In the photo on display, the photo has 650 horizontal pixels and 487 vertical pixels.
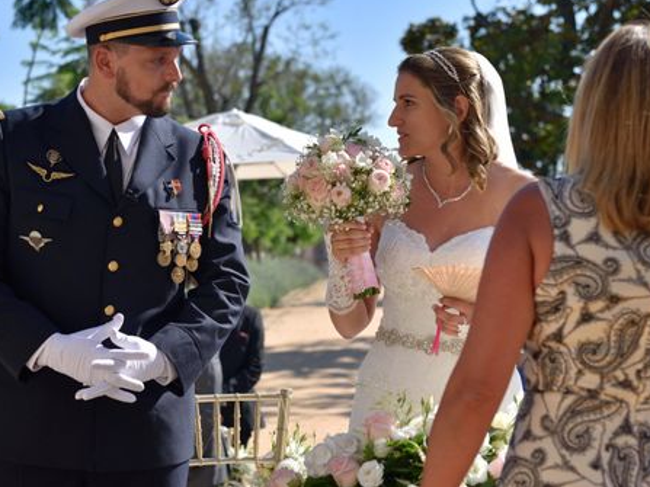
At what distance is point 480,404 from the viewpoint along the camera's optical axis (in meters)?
2.46

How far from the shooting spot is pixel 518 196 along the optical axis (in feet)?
8.06

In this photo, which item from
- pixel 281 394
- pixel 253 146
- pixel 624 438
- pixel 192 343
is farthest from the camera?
pixel 253 146

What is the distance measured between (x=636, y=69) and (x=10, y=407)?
84.1 inches

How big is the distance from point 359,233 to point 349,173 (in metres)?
0.23

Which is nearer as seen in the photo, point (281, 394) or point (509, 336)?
point (509, 336)

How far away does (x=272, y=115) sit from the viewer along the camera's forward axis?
142 feet

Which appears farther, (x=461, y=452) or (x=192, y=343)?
(x=192, y=343)

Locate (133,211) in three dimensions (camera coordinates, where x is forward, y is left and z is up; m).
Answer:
(3.87, 0.57, 0.09)

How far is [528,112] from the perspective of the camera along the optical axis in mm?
17388

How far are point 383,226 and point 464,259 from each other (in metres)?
0.43

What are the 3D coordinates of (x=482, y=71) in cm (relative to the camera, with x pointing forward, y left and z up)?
(446, -54, 59)

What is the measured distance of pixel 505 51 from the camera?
17.7m

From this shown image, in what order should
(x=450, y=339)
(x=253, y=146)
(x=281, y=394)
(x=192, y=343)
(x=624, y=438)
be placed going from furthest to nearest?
(x=253, y=146), (x=281, y=394), (x=450, y=339), (x=192, y=343), (x=624, y=438)

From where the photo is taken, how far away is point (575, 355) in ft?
7.87

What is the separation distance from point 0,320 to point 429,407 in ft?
3.93

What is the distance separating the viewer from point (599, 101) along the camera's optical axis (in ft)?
7.98

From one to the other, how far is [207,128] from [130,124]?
0.29m

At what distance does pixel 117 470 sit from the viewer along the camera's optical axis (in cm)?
373

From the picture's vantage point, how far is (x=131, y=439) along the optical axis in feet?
12.3

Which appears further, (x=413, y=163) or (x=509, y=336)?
(x=413, y=163)

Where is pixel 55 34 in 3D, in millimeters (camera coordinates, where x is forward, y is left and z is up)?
(29504, 6090, 4740)

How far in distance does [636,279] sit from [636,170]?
0.20 meters
